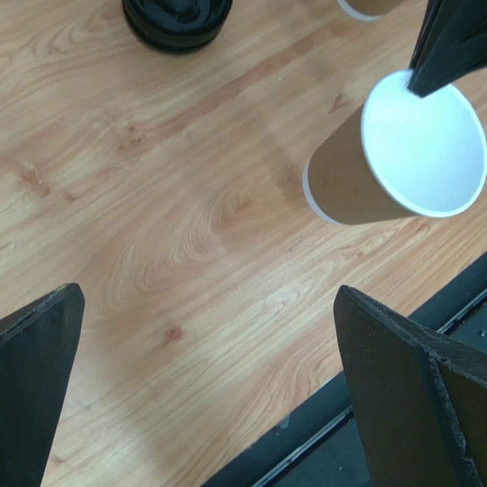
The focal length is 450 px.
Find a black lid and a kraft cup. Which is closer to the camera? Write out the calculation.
Black lid: at (174, 16), depth ~ 37.5 cm
Kraft cup: at (396, 167), depth ~ 26.3 cm
Comparison: 26.3 < 37.5
Closer to the camera: kraft cup
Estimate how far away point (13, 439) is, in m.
0.098
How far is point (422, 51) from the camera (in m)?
0.242
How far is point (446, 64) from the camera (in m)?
0.243
